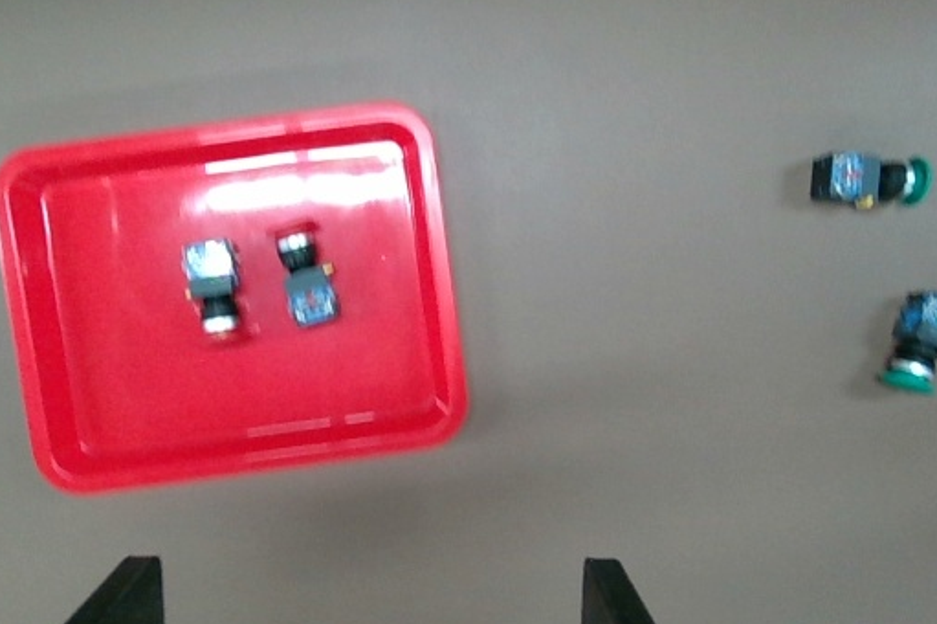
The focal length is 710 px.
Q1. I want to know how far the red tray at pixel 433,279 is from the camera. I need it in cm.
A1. 53.9 cm from the camera.

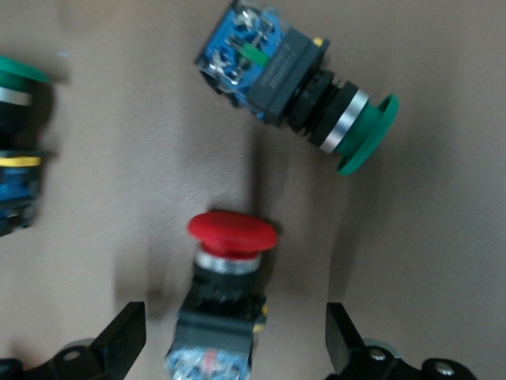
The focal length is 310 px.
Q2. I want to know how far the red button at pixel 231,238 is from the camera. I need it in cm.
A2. 12.0 cm from the camera.

